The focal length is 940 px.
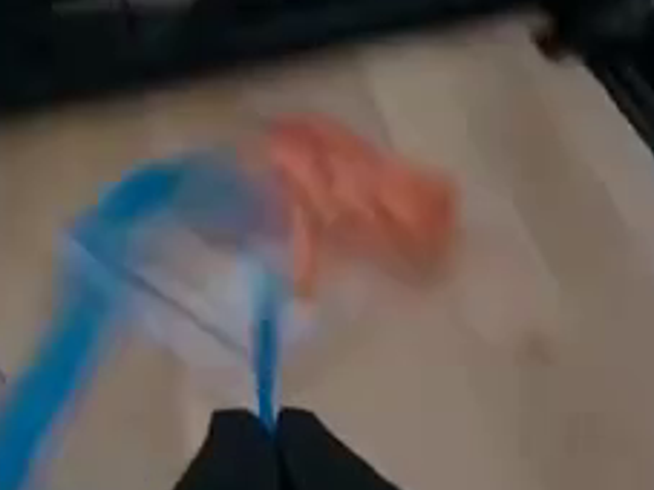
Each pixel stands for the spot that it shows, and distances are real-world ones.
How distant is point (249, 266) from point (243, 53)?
19.1cm

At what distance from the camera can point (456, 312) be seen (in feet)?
1.367

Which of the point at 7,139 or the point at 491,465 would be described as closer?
the point at 491,465

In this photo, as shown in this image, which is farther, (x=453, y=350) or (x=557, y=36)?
(x=557, y=36)

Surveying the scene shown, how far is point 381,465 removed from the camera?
36.2cm

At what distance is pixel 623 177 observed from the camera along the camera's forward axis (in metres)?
0.470

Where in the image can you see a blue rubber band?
[266, 355]

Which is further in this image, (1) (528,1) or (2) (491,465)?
(1) (528,1)

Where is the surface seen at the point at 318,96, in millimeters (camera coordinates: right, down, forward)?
(-7, -84, 543)

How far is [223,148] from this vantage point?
1.694 feet

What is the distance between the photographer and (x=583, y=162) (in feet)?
1.580

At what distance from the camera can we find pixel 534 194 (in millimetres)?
467

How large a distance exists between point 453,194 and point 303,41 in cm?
18.2

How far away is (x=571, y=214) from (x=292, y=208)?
13.0cm

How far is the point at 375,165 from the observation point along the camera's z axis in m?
0.455

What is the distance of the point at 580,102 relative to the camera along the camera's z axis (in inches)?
20.32

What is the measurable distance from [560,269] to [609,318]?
3.4 cm

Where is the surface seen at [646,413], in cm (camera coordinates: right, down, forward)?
(12.0, 6.5, 37.2)
